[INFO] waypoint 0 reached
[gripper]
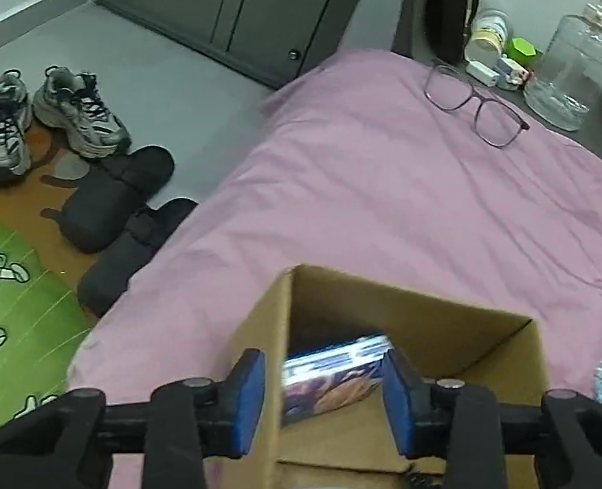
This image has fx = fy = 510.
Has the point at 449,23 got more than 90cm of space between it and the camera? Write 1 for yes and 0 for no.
0
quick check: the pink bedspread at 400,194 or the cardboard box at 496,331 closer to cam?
The cardboard box
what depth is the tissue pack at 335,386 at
Approx. 27.0cm
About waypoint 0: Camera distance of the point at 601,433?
Approx. 7.9cm
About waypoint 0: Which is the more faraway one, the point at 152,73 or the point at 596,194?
The point at 152,73
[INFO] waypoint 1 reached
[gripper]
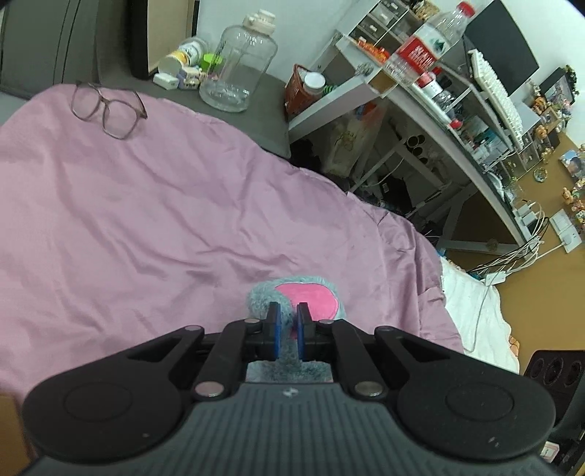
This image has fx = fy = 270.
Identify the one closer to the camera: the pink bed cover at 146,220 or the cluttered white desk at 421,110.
The pink bed cover
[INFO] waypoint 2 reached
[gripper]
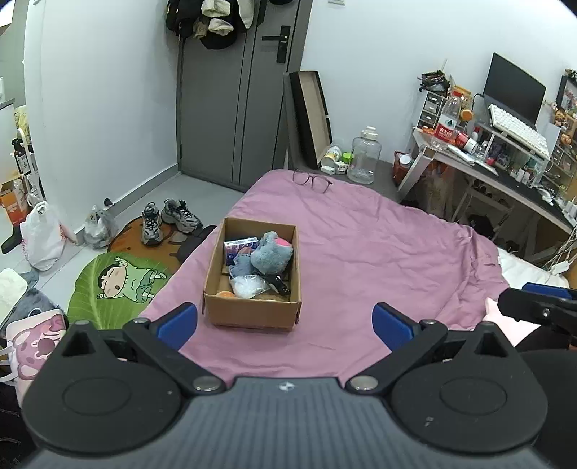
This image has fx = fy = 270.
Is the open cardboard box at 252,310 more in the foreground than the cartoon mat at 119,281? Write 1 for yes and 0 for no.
1
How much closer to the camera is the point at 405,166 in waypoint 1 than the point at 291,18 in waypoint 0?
16.7cm
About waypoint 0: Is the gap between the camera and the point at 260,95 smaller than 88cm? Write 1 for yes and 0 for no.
0
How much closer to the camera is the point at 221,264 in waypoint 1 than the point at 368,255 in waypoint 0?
11.1cm
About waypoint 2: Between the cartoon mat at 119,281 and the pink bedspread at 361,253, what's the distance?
Approx. 98.2cm
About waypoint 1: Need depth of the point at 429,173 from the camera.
Approx. 82.6cm
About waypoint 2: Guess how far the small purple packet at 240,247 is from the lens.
Approx. 54.4cm
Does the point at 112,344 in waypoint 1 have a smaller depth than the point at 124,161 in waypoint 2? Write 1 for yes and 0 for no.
1
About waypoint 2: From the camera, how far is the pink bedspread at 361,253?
Approx. 65.5cm
